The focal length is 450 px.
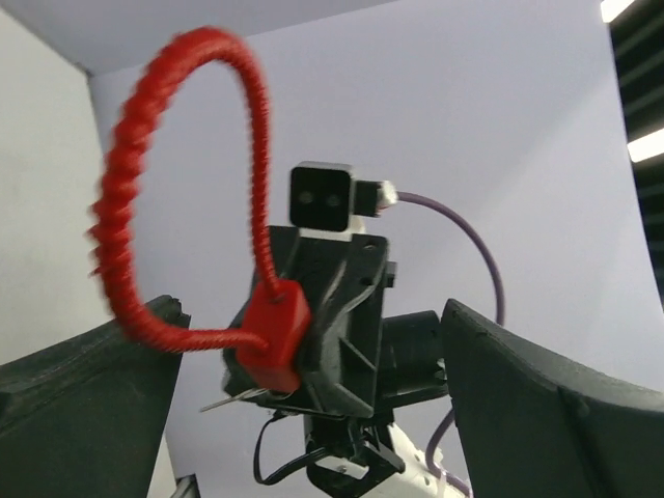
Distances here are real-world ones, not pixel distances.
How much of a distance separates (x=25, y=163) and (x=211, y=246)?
0.322m

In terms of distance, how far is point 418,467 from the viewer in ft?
1.234

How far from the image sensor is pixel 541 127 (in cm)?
83.6

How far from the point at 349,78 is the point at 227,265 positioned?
404 millimetres

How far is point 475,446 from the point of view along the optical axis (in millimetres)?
110

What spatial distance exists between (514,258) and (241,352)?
77.3cm

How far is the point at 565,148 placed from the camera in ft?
2.754

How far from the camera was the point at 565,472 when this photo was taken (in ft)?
0.225

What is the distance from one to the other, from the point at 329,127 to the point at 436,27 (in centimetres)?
26.8

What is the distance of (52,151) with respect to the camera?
0.598m

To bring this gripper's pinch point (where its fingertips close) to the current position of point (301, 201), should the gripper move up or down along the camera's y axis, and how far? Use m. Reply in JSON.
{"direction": "up", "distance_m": 0.050}

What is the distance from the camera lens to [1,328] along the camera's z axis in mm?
431

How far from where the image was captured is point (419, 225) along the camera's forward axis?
0.817 m

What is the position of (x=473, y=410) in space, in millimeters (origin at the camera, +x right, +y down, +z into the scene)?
(35, 40, 112)

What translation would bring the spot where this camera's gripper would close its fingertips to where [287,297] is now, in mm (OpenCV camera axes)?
(-8, -1, 13)

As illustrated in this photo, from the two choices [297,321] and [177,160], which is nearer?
[297,321]

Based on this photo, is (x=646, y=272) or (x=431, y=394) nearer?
(x=431, y=394)

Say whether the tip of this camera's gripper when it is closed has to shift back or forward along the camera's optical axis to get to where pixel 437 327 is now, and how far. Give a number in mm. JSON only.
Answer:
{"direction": "forward", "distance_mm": 168}

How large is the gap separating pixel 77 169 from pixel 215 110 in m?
0.267

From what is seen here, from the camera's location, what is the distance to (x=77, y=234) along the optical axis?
0.609 m

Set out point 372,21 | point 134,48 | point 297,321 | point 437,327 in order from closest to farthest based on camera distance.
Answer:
point 297,321
point 437,327
point 134,48
point 372,21

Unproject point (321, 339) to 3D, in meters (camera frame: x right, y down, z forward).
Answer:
(-0.004, 0.033, 0.162)

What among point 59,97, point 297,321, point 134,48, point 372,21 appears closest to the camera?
point 297,321

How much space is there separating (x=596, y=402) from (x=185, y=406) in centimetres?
80.9

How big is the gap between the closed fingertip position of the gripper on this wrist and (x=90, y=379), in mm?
73

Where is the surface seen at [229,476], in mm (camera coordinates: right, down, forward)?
(-178, 396, 769)
